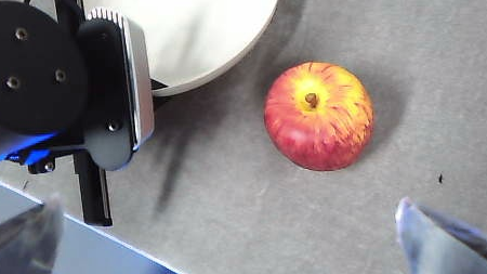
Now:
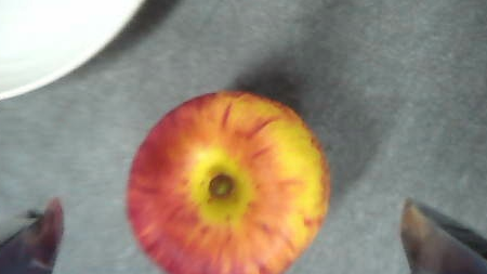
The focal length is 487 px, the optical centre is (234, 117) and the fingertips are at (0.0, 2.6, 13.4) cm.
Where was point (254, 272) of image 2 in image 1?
[332, 130]
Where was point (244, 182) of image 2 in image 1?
[322, 93]
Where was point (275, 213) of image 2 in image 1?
[338, 100]
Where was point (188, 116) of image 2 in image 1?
[292, 70]
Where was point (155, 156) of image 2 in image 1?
[276, 88]
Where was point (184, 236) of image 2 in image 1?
[295, 119]
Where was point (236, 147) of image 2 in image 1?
[317, 77]
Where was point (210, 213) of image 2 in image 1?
[307, 110]
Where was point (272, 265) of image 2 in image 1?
[340, 125]
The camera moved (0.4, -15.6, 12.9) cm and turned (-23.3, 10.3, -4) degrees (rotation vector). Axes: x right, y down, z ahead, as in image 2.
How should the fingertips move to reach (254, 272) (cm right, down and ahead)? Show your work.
Same point in image 1: (332, 130)
Lens distortion: small
With the camera's turn undone = (332, 130) rotated by (23.3, -10.3, 4) degrees = (252, -72)
Parallax in y = -72 - 272 = -344 px
Pixels from centre = -72 - 117 = -189 px
Depth = (focal length · move down - pixels from centre · move ahead) / parallax = (487 · (-15.6) - (-189) · 12.9) / (-344) = (-7597.2 - (-2438.1)) / (-344) = -5159.1 / (-344) = 15.0 cm
Right of the camera = (x - centre x) · depth / focal length = (254 - 234) · 15.0 / 487 = 0.6 cm
Down from the camera = (y - centre y) · depth / focal length = (272 - 117) · 15.0 / 487 = 4.8 cm
Offset = (right, down, depth) - fingertips = (0.6, 4.8, 15.0) - (0.0, 2.6, 13.4) = (0.6, 2.2, 1.6) cm
If I closed now, would that point be between the fingertips? no
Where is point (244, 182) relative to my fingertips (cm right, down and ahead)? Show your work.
Same point in image 1: (322, 93)
Lens distortion: small
With the camera's turn undone = (322, 93) rotated by (23.3, -10.3, 4) degrees = (246, -116)
Parallax in y = -116 - 182 = -298 px
Pixels from centre = -116 - 117 = -233 px
Depth = (focal length · move down - pixels from centre · move ahead) / parallax = (487 · (-15.6) - (-233) · 12.9) / (-298) = (-7597.2 - (-3005.7)) / (-298) = -4591.5 / (-298) = 15.4 cm
Right of the camera = (x - centre x) · depth / focal length = (244 - 234) · 15.4 / 487 = 0.3 cm
Down from the camera = (y - centre y) · depth / focal length = (182 - 117) · 15.4 / 487 = 2.1 cm
Offset = (right, down, depth) - fingertips = (0.3, 2.1, 15.4) - (0.0, 2.6, 13.4) = (0.3, -0.5, 2.0) cm
If I closed now, would that point be between the fingertips? no
